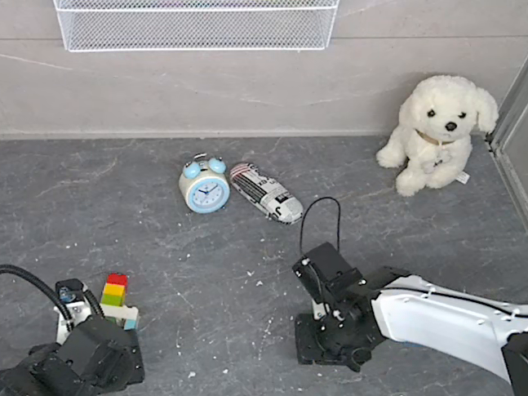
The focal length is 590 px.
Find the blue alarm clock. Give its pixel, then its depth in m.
(205, 184), 1.061 m
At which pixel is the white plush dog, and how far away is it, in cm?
(429, 141), 105.9 cm
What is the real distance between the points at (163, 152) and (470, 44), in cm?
61.7
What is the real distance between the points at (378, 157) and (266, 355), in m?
0.483
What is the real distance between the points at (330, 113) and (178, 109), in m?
0.315
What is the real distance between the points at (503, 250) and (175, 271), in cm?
58.7
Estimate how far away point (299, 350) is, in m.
0.828
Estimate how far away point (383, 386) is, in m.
0.902
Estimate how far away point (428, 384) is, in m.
0.909
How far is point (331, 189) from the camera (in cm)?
114.7
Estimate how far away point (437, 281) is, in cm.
101.9
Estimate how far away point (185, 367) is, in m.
0.920
